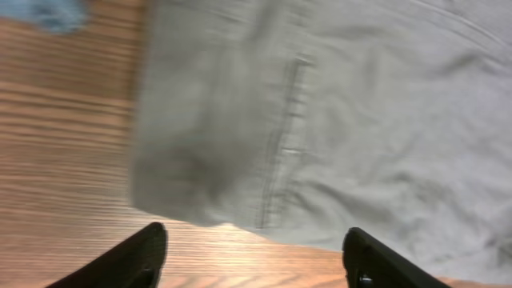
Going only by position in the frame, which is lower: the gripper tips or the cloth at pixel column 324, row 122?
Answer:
the gripper tips
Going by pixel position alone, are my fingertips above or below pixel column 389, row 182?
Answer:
below
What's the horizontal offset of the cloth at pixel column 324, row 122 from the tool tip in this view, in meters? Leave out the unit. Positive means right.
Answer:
0.057
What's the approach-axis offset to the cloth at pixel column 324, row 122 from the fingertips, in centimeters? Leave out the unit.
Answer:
13.4
